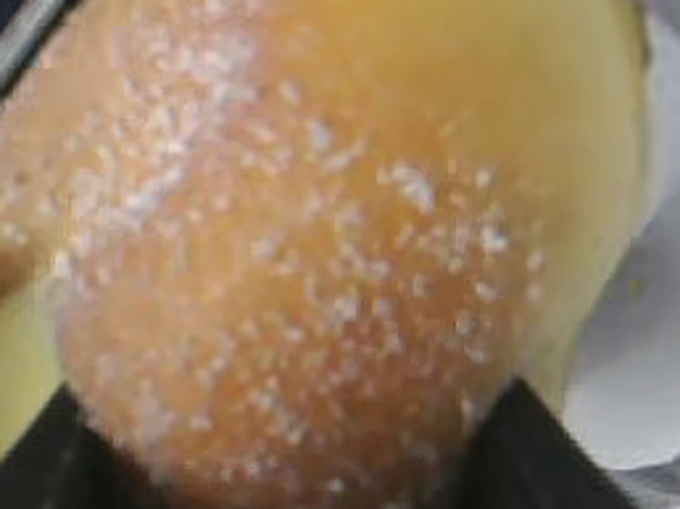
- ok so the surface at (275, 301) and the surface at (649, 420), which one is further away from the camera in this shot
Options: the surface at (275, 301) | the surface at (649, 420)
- the surface at (649, 420)
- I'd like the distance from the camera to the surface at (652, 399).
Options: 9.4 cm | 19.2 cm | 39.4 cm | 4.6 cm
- 39.4 cm
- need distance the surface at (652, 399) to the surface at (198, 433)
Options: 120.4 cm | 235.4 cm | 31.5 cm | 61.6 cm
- 31.5 cm
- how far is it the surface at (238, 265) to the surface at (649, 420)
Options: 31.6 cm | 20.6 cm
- 31.6 cm
